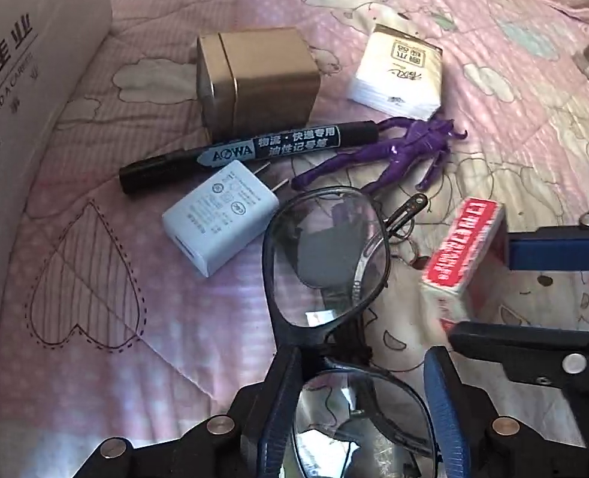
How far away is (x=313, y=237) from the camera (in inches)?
5.87

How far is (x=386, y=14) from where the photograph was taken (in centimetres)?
27.3

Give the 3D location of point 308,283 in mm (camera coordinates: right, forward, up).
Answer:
(5, 143, -17)

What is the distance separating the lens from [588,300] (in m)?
0.19

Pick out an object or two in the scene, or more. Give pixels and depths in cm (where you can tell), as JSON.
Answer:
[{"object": "tissue pack", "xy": [401, 70], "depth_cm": 20.6}, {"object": "black marker", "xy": [250, 154], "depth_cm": 17.6}, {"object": "glasses", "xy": [331, 317]}, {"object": "white charger", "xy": [220, 219], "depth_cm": 15.0}, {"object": "pink quilt", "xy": [513, 115], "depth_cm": 25.3}, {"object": "gold tin", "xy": [256, 76], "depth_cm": 15.4}]

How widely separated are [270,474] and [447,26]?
37.8cm

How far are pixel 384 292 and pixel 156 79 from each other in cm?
18.1

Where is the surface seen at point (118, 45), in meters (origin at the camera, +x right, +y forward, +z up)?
(-0.127, 0.212, 0.133)

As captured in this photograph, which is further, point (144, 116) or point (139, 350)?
point (144, 116)

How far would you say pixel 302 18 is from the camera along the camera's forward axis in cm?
25.2

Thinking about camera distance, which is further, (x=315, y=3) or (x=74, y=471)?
(x=315, y=3)

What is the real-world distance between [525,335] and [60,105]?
25.1 cm

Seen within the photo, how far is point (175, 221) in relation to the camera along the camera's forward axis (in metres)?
0.15

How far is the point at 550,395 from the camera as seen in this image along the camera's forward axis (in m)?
0.15

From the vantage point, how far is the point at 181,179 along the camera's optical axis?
17.4cm

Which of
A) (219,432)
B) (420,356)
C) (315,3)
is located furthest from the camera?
(315,3)

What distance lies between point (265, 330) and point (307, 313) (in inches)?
0.94

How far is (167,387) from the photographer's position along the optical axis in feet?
0.44
